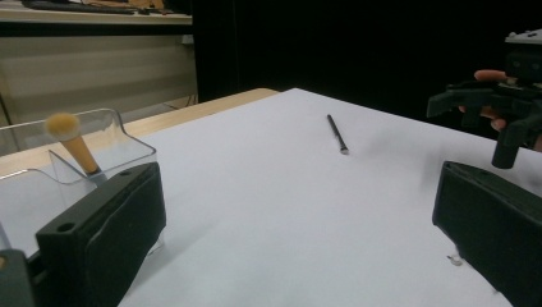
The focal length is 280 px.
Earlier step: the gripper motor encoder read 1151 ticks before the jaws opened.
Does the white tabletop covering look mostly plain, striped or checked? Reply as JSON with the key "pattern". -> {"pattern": "plain"}
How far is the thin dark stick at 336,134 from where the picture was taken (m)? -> 0.46 m
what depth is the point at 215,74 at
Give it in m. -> 1.48 m
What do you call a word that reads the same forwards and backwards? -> A palindrome
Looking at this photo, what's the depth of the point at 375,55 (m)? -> 1.14 m
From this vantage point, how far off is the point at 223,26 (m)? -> 1.38 m
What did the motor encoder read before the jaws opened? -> 1151 ticks
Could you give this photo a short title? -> Brush and Dark Stick at a White Table
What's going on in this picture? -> Dark gripper jaws frame a white-covered table with a thin dark stick lying on it, a brush standing in a clear container on the left, and a hand with another dark device on the right.
